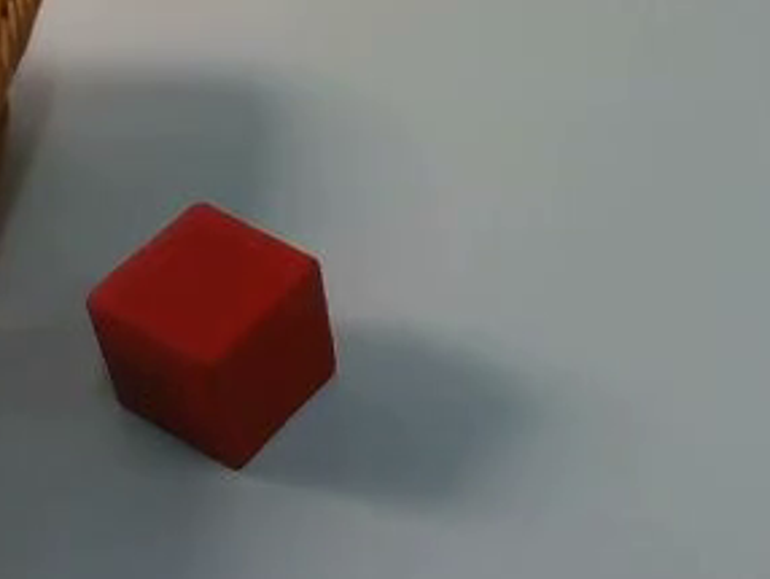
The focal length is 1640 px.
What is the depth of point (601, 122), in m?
0.596
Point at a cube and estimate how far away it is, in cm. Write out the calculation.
Position in the image: (211, 335)
Edge pixels: (138, 251), (298, 411)
Size in pixels = sqrt((298 - 138)^2 + (411 - 251)^2) = 226 px
Physical size ≈ 6.8 cm
Depth = focal length * physical size / size in pixels = 1640 * 6.8 / 226 = 49.3 cm
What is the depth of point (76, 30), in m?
0.641
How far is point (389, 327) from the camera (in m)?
0.533
